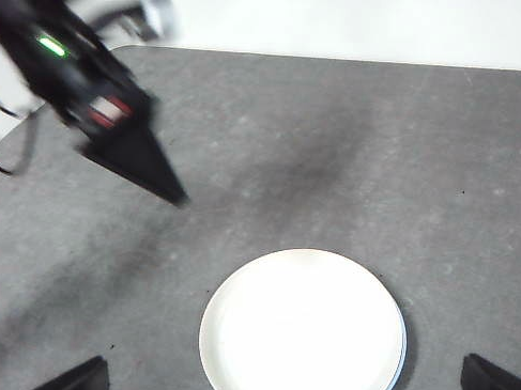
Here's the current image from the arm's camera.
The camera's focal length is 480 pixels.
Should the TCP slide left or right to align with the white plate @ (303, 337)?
right

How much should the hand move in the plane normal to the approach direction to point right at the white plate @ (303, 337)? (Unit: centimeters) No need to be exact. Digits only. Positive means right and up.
(2, -19)

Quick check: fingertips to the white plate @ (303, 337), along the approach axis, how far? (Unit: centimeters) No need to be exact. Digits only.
34

